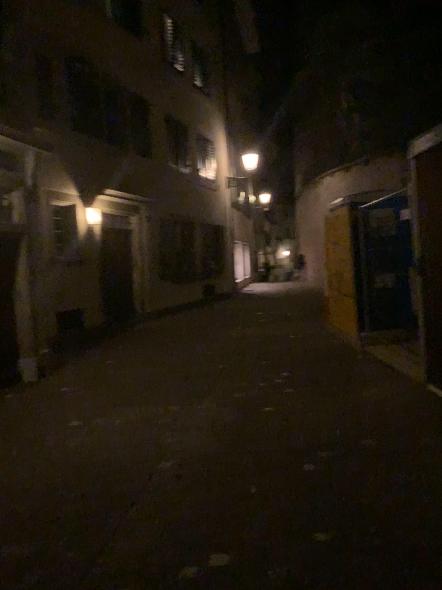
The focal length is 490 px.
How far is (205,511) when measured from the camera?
2.99 m

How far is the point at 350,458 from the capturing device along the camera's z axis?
11.7 ft

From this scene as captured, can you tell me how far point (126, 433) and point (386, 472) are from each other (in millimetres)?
2207

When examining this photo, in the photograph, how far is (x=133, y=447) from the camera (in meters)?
4.05

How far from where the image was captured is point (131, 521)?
9.68ft

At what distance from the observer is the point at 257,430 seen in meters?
4.23

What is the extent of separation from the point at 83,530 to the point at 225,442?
1.44 metres

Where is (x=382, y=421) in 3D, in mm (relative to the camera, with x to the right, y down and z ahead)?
(1390, 1141, 4223)

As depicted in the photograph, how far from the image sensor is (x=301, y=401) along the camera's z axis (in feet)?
16.3

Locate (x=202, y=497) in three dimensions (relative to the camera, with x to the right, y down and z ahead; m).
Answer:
(-0.11, 1.34, 3.16)

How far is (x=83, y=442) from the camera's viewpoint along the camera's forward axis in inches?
164

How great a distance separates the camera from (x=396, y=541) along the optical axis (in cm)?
254

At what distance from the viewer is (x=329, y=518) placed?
2.81m

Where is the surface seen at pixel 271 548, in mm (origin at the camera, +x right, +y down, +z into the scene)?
(270, 1355, 2570)
